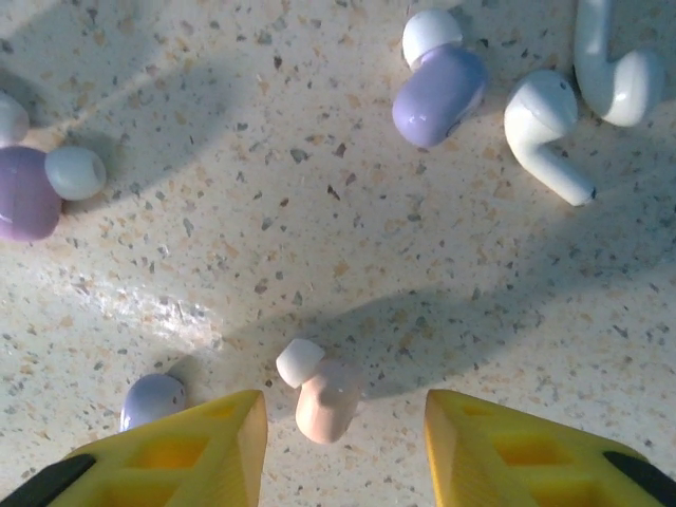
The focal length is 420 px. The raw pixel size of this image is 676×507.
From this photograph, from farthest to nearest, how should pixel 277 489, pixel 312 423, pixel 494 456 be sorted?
pixel 277 489, pixel 312 423, pixel 494 456

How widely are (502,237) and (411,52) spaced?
49 mm

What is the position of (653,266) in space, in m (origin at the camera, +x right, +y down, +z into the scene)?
(0.081, 0.002, 0.106)

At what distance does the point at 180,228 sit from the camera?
0.336 ft

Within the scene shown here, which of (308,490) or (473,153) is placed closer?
(473,153)

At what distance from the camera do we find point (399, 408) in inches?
4.53

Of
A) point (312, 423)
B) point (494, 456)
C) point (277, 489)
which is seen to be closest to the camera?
point (494, 456)

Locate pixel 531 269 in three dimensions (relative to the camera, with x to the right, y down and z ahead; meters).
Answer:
(0.049, 0.003, 0.106)

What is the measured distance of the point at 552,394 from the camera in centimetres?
11.5

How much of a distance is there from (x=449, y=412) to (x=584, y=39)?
3.32 inches

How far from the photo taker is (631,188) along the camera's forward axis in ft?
0.332

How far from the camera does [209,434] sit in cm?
7.0

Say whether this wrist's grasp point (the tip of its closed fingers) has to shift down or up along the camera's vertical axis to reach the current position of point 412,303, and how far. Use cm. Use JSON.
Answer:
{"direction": "up", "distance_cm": 2.3}

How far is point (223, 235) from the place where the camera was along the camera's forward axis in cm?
10.3

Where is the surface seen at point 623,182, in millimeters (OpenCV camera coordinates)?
(70, -19, 101)

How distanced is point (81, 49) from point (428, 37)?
3.02 inches

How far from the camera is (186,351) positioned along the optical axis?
0.110m

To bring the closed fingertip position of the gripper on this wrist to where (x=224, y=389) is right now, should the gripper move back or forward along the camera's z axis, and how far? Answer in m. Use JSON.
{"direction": "forward", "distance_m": 0.020}

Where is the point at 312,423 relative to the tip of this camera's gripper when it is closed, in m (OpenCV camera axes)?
(-0.008, 0.005, 0.005)

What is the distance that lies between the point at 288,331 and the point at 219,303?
0.064ft

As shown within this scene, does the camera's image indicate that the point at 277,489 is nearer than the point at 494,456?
No

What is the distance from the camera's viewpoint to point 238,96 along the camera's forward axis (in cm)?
9.5

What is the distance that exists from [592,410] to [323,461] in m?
0.078

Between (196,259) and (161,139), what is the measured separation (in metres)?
0.030

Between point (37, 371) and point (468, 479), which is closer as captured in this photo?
point (468, 479)

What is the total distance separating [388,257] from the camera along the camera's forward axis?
10.5 cm

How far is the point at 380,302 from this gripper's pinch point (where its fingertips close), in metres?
0.029
